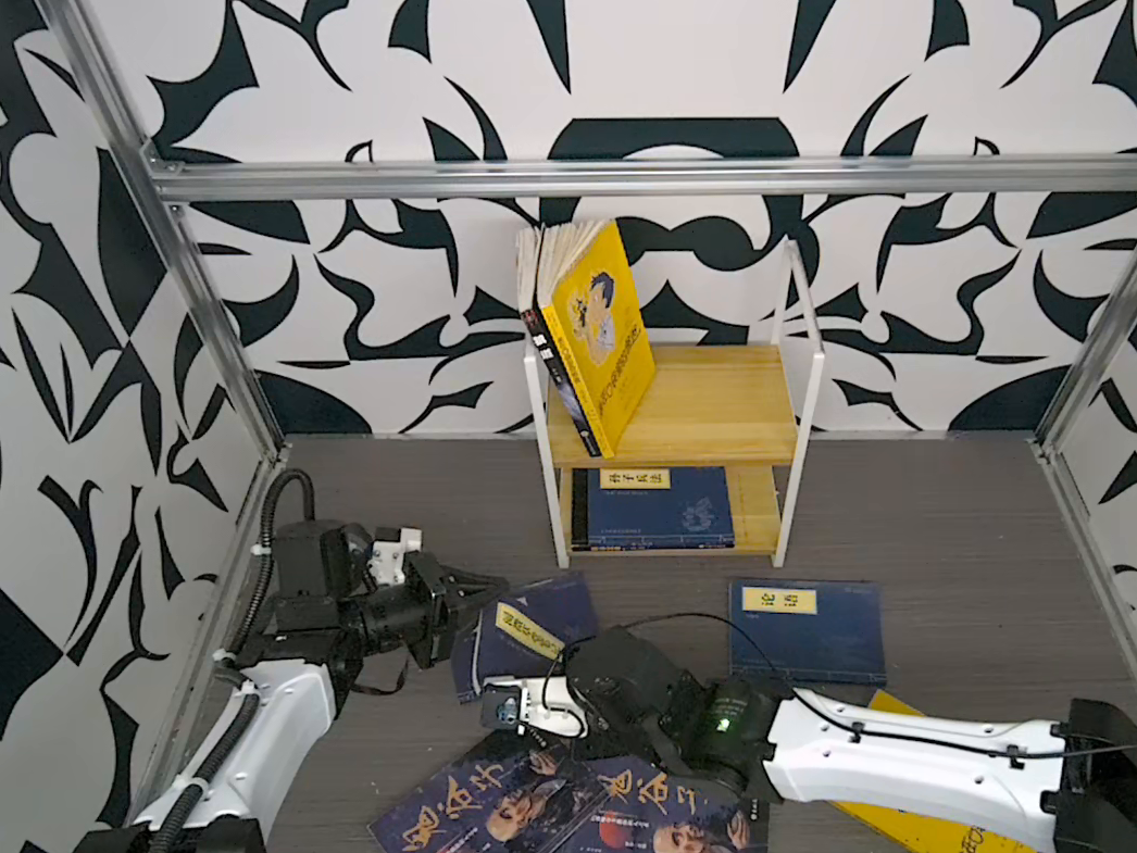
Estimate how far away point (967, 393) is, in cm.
124.6
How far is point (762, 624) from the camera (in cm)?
103.3
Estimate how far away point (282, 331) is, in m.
1.139
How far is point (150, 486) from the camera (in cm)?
98.4
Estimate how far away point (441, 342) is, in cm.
116.2
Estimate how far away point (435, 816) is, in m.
0.858
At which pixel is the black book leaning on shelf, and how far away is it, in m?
(536, 318), 0.784 m
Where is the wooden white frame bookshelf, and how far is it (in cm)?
(711, 455), 94.2 cm
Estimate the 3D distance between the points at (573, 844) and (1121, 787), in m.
0.524
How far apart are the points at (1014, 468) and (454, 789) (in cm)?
92.9
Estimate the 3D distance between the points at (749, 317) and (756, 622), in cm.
41.8
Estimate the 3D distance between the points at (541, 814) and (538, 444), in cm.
39.1
